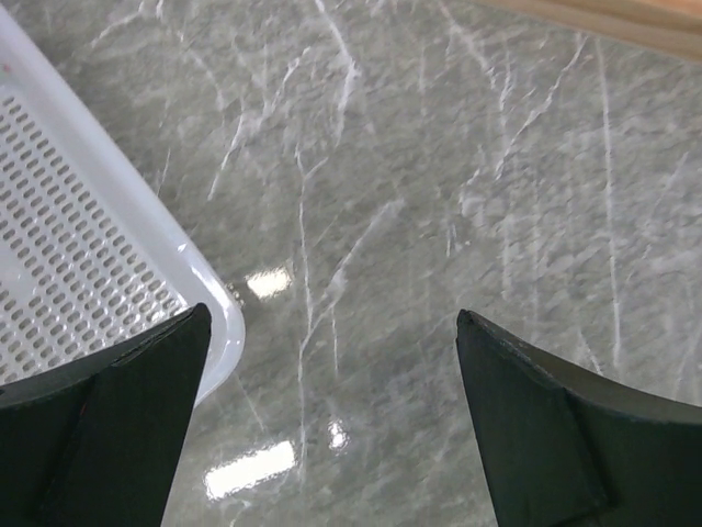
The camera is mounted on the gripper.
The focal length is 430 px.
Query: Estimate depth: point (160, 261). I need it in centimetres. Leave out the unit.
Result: 35.3
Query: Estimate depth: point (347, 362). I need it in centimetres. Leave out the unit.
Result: 36.2
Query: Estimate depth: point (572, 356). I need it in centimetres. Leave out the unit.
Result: 38.2
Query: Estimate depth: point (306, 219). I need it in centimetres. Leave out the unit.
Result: 37.5
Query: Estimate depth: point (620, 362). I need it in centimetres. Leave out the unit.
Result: 38.5
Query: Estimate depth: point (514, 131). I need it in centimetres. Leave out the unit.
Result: 40.4
